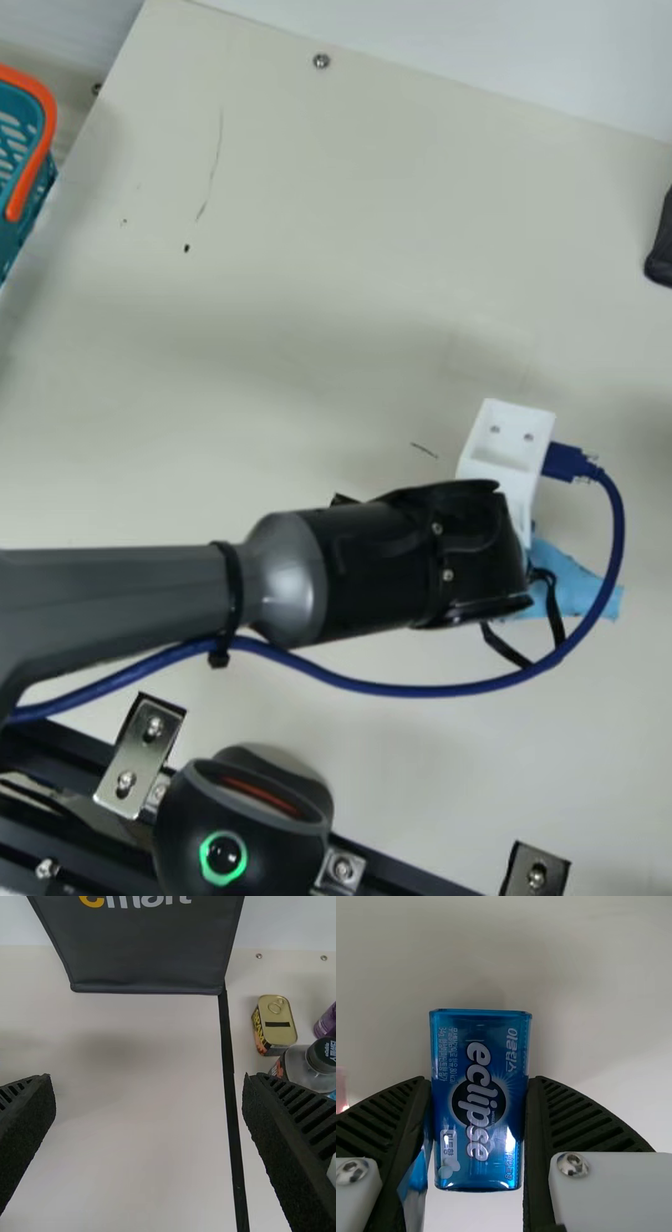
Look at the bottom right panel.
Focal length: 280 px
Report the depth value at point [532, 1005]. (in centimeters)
12.1 cm
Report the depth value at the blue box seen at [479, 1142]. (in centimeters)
11.2 cm
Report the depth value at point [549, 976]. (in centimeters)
11.9 cm
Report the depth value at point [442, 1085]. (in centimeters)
10.8 cm
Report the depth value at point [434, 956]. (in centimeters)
11.0 cm
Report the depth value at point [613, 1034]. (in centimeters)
13.1 cm
